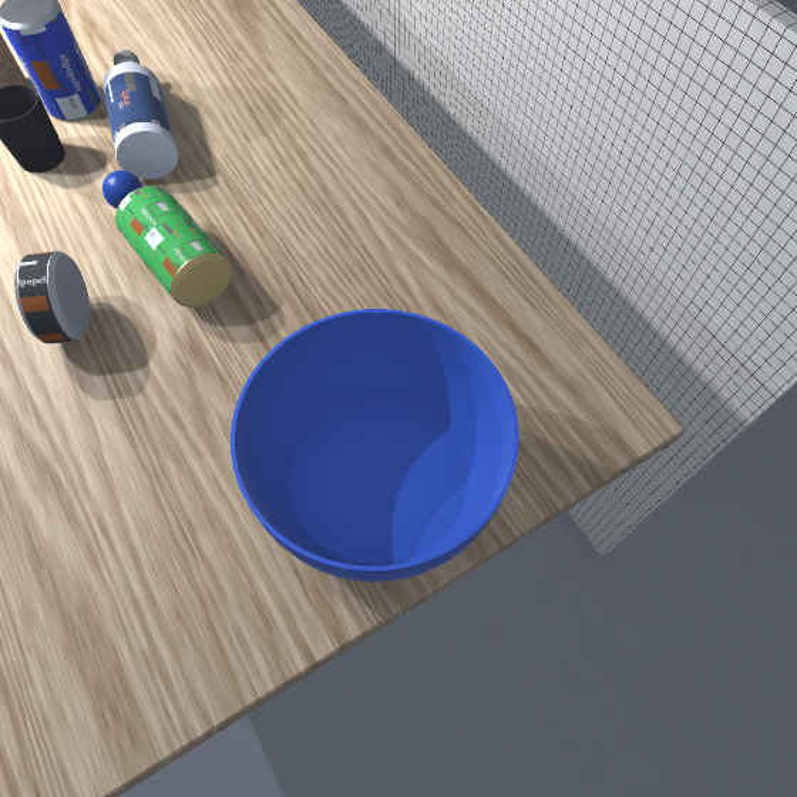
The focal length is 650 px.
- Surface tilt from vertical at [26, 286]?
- 67 degrees
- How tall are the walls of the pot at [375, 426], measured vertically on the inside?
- 10 cm
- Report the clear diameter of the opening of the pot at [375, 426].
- 21 cm
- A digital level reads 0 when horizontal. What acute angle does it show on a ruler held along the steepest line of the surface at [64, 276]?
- 90 degrees
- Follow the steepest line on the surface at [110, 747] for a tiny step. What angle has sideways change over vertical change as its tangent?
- 90 degrees
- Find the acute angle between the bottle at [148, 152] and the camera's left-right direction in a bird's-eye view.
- 71 degrees
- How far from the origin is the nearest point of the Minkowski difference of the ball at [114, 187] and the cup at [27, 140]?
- 9 cm
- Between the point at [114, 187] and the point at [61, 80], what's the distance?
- 17 cm
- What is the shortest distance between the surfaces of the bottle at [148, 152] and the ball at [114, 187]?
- 1 cm
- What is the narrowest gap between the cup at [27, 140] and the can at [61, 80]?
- 3 cm
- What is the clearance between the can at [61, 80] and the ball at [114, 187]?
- 14 cm
